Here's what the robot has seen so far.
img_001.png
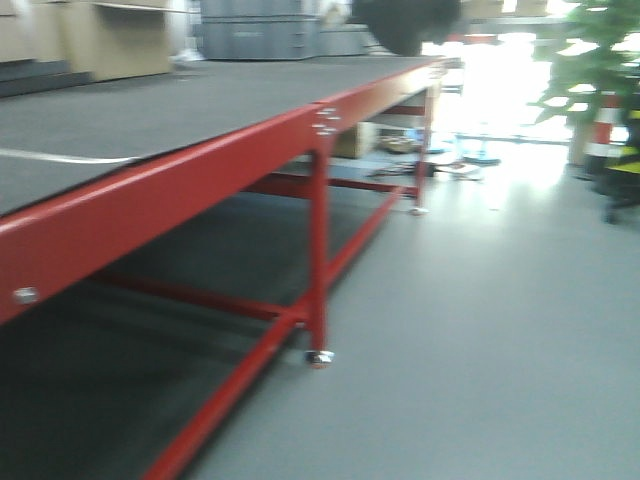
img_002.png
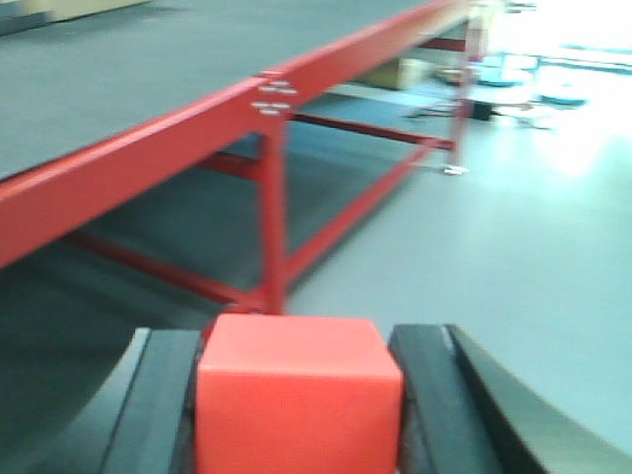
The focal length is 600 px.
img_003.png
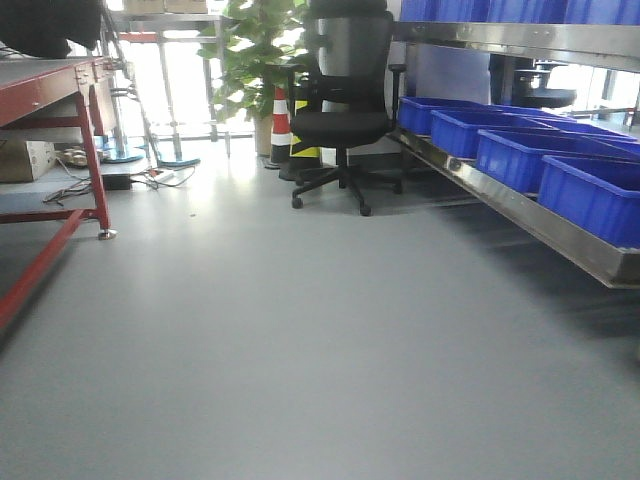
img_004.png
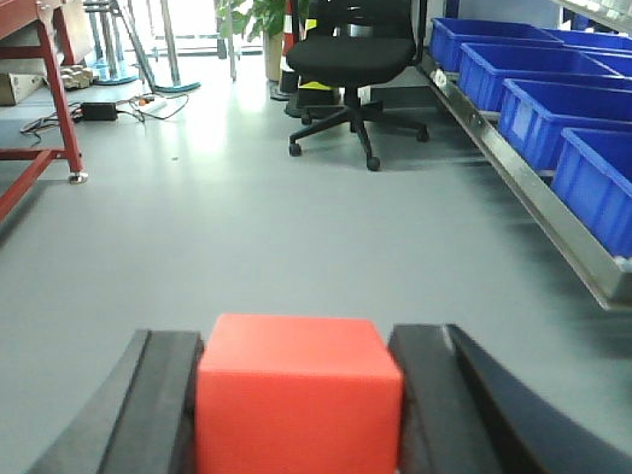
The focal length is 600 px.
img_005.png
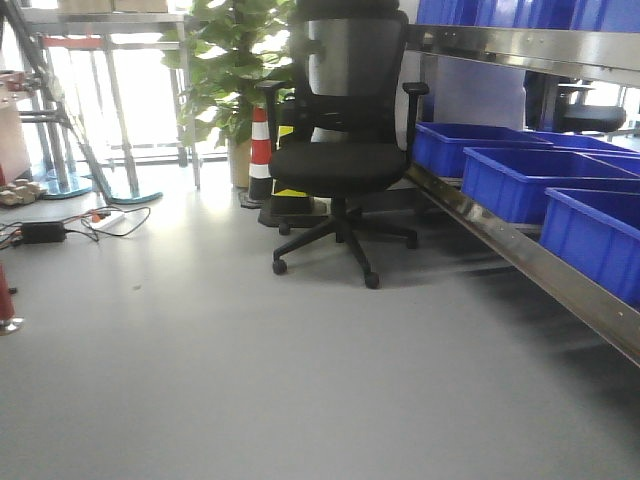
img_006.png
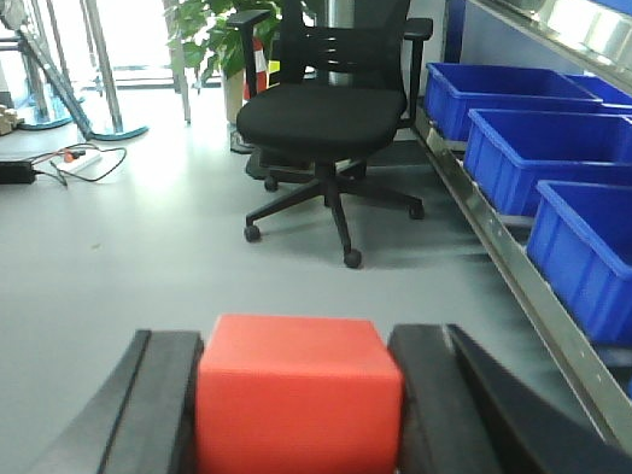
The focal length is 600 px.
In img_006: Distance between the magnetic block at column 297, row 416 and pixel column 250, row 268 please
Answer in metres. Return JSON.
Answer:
{"estimate_m": 1.84}
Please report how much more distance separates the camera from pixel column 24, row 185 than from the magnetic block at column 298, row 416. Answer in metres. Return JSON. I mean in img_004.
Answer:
{"estimate_m": 2.06}
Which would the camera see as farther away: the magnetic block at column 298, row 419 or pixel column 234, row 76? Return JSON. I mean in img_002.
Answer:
{"estimate": "pixel column 234, row 76"}
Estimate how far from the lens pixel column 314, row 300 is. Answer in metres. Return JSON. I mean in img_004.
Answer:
{"estimate_m": 1.78}
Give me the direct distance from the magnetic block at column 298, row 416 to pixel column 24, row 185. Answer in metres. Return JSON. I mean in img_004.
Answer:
{"estimate_m": 2.33}
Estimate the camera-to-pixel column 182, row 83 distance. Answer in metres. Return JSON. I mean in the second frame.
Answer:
{"estimate_m": 1.18}
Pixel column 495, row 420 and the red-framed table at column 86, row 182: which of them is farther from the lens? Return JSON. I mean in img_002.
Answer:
{"estimate": "red-framed table at column 86, row 182"}
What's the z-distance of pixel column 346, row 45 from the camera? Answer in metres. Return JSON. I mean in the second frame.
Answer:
{"estimate_m": 1.46}
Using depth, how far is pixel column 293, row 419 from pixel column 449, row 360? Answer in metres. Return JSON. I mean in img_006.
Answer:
{"estimate_m": 0.03}
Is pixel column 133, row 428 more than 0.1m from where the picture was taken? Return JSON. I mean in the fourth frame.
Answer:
{"estimate": false}
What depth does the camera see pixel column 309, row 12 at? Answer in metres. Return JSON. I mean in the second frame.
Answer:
{"estimate_m": 1.80}
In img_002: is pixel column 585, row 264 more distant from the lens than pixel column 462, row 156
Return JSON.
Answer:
{"estimate": false}
